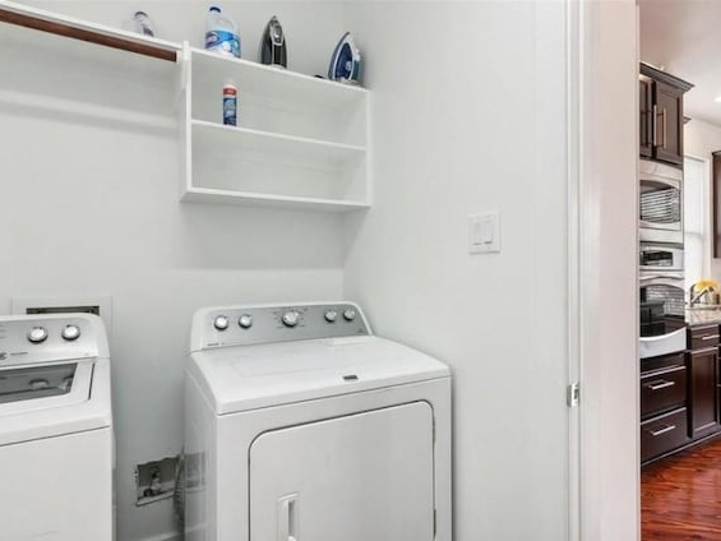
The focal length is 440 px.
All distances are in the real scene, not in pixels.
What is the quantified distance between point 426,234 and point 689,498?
2112 mm

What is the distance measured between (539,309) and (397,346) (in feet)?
1.92

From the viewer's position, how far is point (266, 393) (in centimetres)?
107

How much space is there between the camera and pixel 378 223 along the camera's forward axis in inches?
72.0

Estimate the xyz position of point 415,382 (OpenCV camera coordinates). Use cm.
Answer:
(16, 33, 129)

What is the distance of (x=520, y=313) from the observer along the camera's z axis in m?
1.17

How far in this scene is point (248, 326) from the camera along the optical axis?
161 cm

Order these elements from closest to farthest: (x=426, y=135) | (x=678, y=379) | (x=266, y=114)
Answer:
(x=426, y=135)
(x=266, y=114)
(x=678, y=379)

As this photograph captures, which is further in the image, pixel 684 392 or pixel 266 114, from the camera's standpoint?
pixel 684 392

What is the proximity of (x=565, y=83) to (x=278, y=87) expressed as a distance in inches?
46.5

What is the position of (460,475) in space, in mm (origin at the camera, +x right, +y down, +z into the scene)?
(309, 634, 1364)

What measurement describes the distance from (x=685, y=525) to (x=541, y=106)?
2142 millimetres

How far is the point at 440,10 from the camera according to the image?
1.46m

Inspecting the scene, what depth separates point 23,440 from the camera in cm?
83

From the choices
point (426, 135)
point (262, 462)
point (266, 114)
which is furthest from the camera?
point (266, 114)

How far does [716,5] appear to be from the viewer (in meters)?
2.25

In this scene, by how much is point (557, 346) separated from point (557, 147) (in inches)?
19.1

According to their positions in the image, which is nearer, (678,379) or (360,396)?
(360,396)

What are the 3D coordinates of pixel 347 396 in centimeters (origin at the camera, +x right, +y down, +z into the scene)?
(-3, 33, 117)

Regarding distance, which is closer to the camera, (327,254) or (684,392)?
(327,254)

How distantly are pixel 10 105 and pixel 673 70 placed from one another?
12.3ft

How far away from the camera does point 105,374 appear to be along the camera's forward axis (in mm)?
1205

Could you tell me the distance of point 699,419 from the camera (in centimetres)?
273
